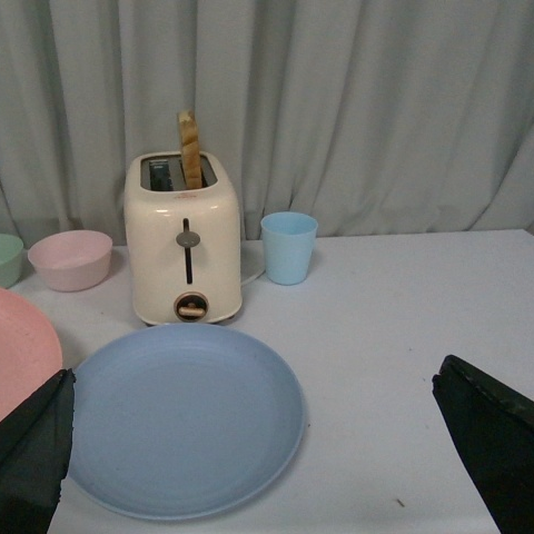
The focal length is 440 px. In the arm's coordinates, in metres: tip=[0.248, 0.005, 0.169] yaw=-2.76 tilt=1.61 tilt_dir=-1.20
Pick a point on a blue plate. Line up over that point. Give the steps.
Blue plate: pixel (185, 417)
Going straight down, the gripper lands: below the picture
Offset right in the picture ≈ -0.031 m
Offset up in the picture ≈ 0.225 m
Picture right, in the arm's axes = (cos(yaw), sin(yaw)) = (cos(-2.76), sin(-2.76)) = (-0.928, -0.372)
Picture up, in the arm's axes = (-sin(yaw), cos(yaw)) = (0.372, -0.928)
Move = offset right × picture right + offset up × picture up = -0.031 × (-0.928, -0.372) + 0.225 × (0.372, -0.928) = (0.112, -0.197) m
New position = tip + move = (0.248, 0.005) + (0.112, -0.197) = (0.360, -0.192) m
Distance to move = √(0.112² + (-0.197)²) = 0.227 m
Already lined up (within 0.02 m)? 0.227 ≥ 0.02, so no
